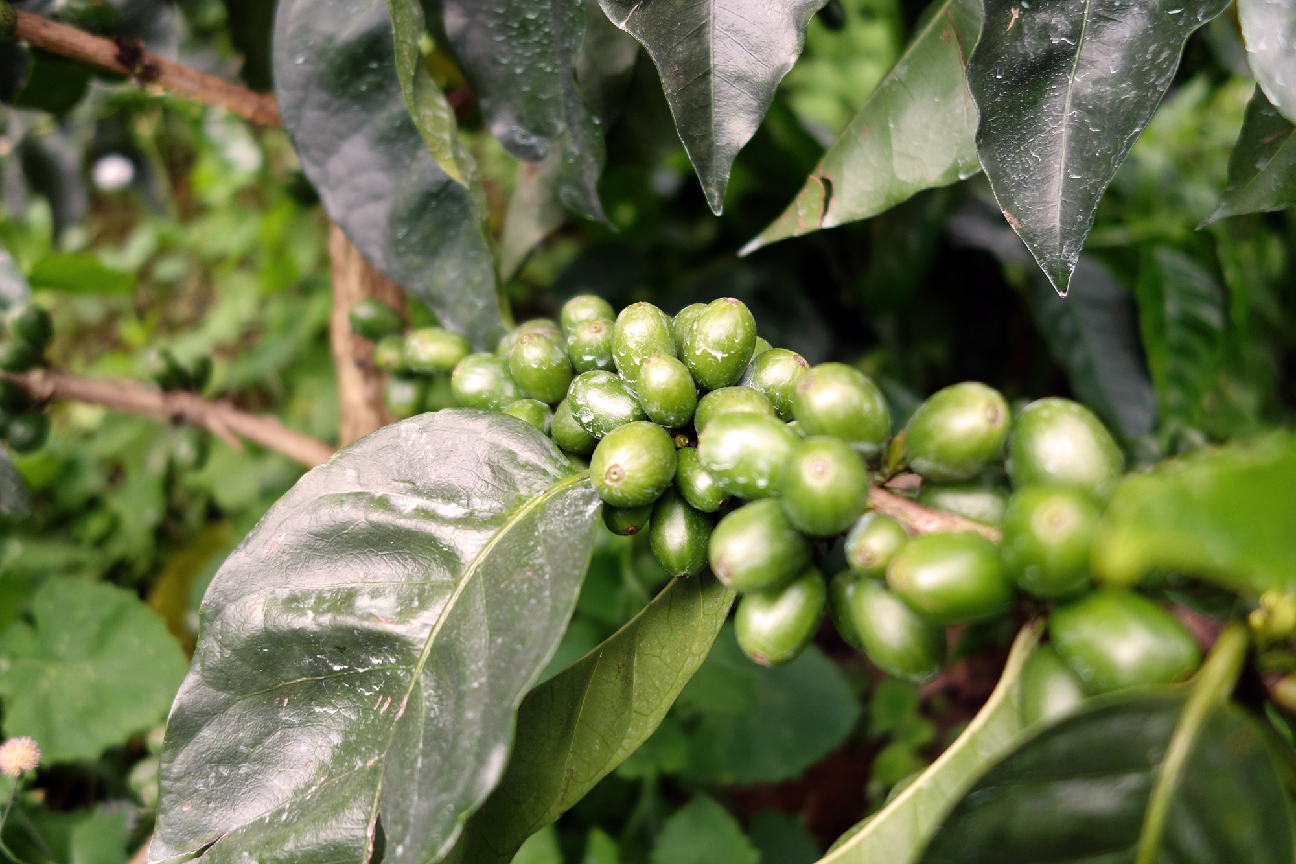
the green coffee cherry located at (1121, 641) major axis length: 15 mm
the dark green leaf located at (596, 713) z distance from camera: 122 mm
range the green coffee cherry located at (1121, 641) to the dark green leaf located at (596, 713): 68 mm
